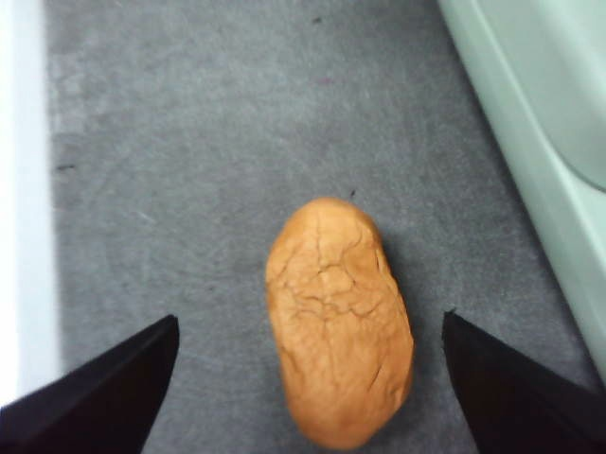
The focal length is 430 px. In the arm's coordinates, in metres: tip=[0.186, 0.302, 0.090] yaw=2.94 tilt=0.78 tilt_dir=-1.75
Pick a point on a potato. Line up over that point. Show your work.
Potato: at (339, 322)
Spot straight below the gripper: (314, 340)
Offset right in the image ≈ 0.009 m
Offset up in the image ≈ 0.006 m
Image right, in the arm's axes = (cos(yaw), sin(yaw)) = (cos(2.94), sin(2.94)) = (-0.980, 0.200)
Image up, in the arm's axes = (-sin(yaw), cos(yaw)) = (-0.200, -0.980)
Move = offset right × image right + offset up × image up = 0.009 × (-0.980, 0.200) + 0.006 × (-0.200, -0.980) = (-0.010, -0.004) m
Target = tip + move = (0.186, 0.302) + (-0.010, -0.004) = (0.176, 0.298) m
Length of the move = √((-0.010)² + (-0.004)²) = 0.011 m
Lined up to begin with (within 0.02 m)? 0.011 < 0.02, so yes
